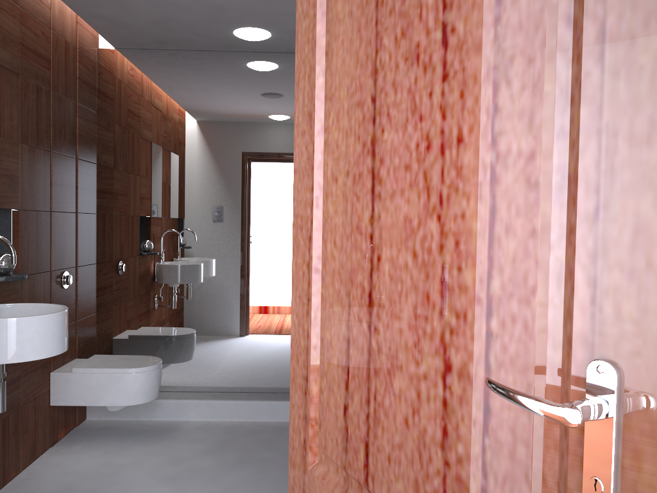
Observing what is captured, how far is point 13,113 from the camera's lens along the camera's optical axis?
2637 millimetres

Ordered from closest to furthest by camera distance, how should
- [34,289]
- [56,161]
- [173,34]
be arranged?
[34,289]
[56,161]
[173,34]

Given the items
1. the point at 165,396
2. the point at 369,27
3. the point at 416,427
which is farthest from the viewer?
the point at 165,396

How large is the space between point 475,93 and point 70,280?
3088mm

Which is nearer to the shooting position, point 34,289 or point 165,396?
point 34,289

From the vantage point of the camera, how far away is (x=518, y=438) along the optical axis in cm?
52

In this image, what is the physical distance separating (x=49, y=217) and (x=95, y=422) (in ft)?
4.30

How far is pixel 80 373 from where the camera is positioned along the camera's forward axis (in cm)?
304

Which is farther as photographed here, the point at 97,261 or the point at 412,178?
the point at 97,261

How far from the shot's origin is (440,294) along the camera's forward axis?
62 cm

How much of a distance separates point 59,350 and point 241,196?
168 cm

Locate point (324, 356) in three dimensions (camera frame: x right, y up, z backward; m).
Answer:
(-0.01, -0.17, -0.90)

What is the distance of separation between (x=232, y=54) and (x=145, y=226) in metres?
1.23

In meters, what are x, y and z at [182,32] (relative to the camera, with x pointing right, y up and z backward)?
(-0.84, 1.24, -3.28)

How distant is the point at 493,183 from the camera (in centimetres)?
55

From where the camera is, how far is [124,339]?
12.0ft

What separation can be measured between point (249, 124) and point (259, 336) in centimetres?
137

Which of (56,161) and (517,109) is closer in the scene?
(517,109)

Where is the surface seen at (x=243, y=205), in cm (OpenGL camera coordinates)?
(-55, 27, -365)

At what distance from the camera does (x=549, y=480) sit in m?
0.50

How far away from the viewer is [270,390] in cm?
370

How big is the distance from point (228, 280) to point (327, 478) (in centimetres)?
287

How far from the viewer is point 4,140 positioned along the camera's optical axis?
256 centimetres
